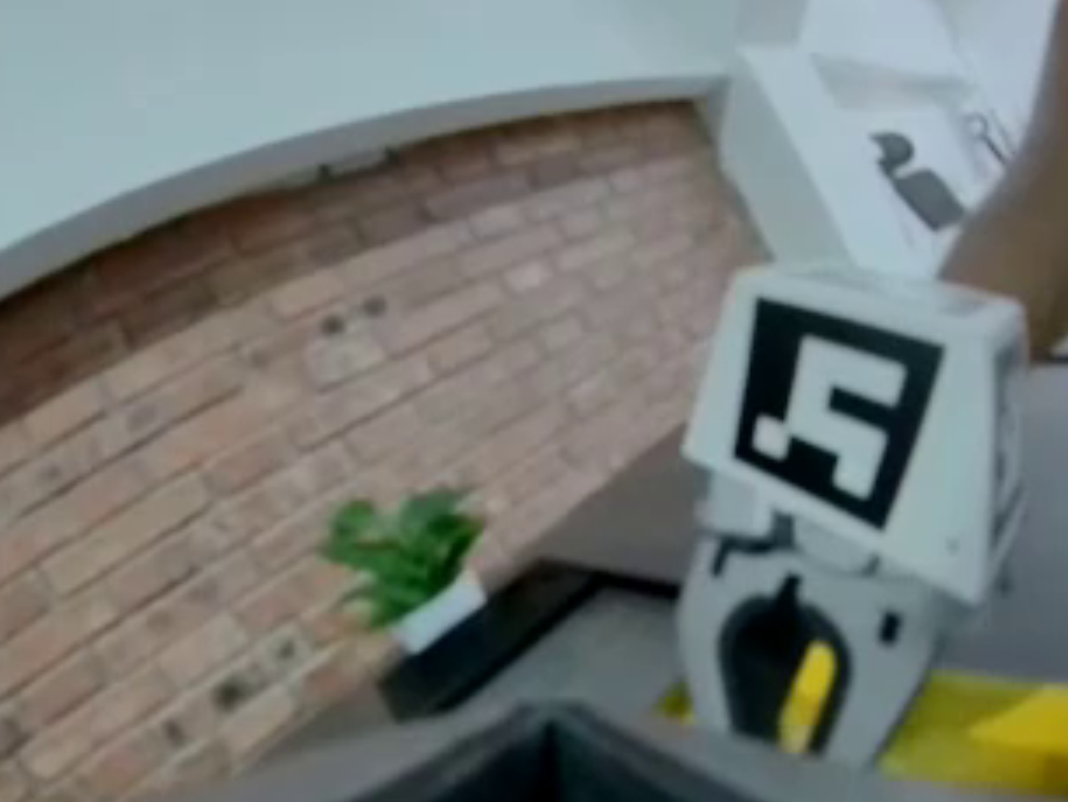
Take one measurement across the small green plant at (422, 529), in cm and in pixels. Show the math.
Real size ≈ 12.1 cm
Endpoints: (358, 572), (460, 504)
Apparent size = √((460 − 358)² + (572 − 504)²) = 123 px
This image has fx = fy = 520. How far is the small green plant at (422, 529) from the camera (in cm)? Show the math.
Depth = focal length × real size ÷ apparent size = 520 × 12.1 ÷ 123 = 51.2 cm
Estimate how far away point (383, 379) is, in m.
0.71
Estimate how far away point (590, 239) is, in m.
0.93
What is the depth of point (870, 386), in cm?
11.0
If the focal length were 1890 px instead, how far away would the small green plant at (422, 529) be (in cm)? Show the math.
Depth = focal length × real size ÷ apparent size = 1890 × 12.1 ÷ 123 = 185.9 cm
